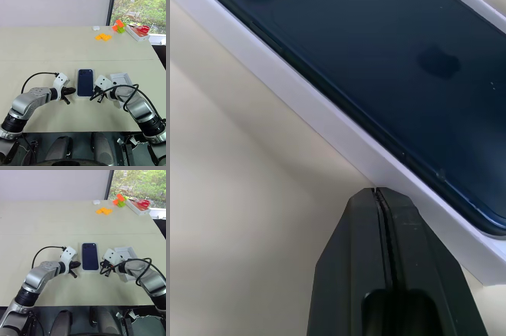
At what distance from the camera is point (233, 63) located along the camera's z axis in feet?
0.391

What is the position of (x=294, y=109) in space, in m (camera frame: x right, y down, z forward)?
(-0.016, -0.021, 0.111)

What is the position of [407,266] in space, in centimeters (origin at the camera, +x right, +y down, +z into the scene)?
(1.4, 2.0, 5.9)

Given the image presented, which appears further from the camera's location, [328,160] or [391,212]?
[328,160]

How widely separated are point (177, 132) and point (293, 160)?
41mm

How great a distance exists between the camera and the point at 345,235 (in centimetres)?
7.0

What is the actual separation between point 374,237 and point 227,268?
47 millimetres

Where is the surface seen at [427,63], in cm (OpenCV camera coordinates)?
(3.3, -3.9, 11.1)

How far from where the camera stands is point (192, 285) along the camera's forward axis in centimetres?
8.5

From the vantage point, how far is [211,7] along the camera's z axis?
11.0cm

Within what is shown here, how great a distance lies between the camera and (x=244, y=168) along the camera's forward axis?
0.103 m

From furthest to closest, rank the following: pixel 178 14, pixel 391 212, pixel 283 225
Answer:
pixel 178 14 → pixel 283 225 → pixel 391 212

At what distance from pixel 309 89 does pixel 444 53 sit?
5.9cm

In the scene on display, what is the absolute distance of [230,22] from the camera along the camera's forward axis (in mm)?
106

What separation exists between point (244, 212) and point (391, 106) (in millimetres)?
57

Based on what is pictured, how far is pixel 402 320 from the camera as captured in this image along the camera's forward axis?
5.9 cm

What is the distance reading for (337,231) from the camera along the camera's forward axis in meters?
0.072

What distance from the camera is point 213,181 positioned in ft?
0.328

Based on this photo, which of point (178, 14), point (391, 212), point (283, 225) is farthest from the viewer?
point (178, 14)

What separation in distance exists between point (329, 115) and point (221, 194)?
0.143ft

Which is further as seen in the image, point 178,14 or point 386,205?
point 178,14

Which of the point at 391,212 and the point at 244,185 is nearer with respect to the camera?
the point at 391,212
